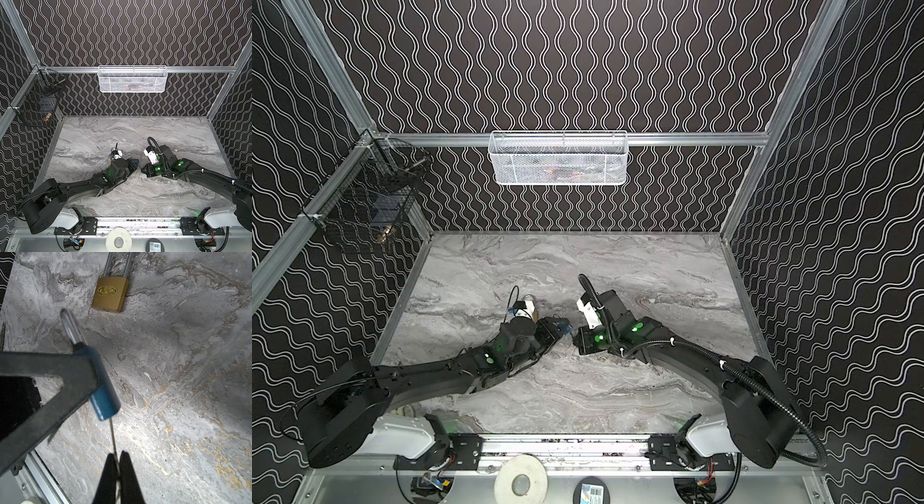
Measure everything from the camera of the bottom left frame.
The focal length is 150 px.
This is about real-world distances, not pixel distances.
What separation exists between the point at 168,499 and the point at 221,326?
19.4cm

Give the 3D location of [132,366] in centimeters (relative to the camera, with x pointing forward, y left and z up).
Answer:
(21.6, -0.8, 1.5)

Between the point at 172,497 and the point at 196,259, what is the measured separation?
0.27 m

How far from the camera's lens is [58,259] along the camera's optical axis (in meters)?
0.32

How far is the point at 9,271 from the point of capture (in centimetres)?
47.2

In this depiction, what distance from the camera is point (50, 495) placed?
27.8 centimetres

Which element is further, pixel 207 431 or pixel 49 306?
pixel 49 306

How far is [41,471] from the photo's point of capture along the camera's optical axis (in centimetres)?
29.6

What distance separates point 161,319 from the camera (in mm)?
200

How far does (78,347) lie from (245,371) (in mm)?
165

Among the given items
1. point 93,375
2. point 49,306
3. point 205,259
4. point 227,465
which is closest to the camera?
point 93,375

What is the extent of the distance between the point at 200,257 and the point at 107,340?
15.3 cm

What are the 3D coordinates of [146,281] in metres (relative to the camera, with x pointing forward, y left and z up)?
(0.213, -0.028, 0.128)

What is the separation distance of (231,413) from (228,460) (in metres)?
0.04

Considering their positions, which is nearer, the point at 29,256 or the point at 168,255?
the point at 168,255

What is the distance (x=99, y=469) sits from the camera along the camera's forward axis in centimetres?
23.2

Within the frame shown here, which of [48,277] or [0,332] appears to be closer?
[48,277]

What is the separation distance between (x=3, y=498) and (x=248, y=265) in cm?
60.4

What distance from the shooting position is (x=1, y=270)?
17.89 inches

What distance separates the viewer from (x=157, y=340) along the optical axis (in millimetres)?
200

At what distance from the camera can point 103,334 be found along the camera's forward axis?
24.4 centimetres

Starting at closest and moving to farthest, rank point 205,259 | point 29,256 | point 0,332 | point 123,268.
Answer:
1. point 205,259
2. point 123,268
3. point 29,256
4. point 0,332

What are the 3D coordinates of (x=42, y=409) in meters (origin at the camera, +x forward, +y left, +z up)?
(0.062, 0.036, -0.012)
